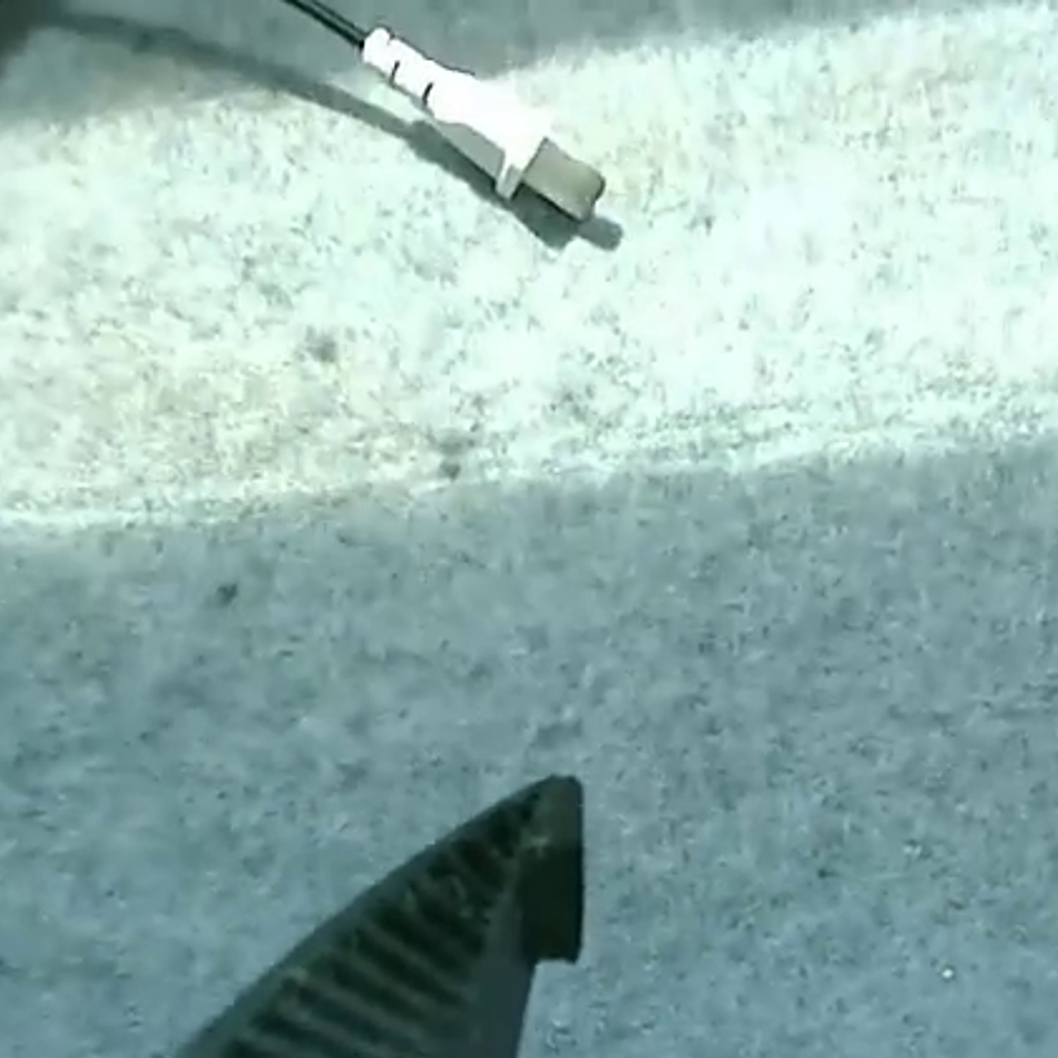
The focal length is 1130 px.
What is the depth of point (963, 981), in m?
0.241
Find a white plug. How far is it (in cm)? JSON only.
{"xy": [503, 136], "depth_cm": 24.5}
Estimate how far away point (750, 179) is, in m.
0.250
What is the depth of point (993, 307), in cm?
25.0
